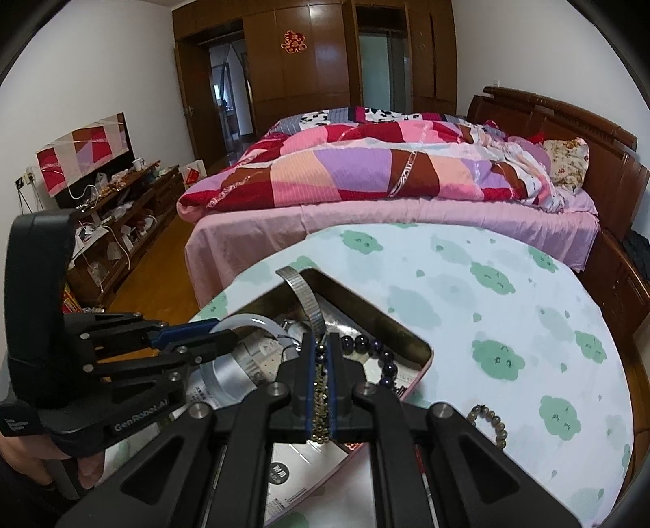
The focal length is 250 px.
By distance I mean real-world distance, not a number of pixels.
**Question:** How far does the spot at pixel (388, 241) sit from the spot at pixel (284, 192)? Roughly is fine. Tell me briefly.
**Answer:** 506mm or so.

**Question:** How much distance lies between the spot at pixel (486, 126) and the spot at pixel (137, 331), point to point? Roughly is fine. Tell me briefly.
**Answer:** It's about 2350mm.

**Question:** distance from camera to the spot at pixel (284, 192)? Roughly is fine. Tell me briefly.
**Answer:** That's 751mm.

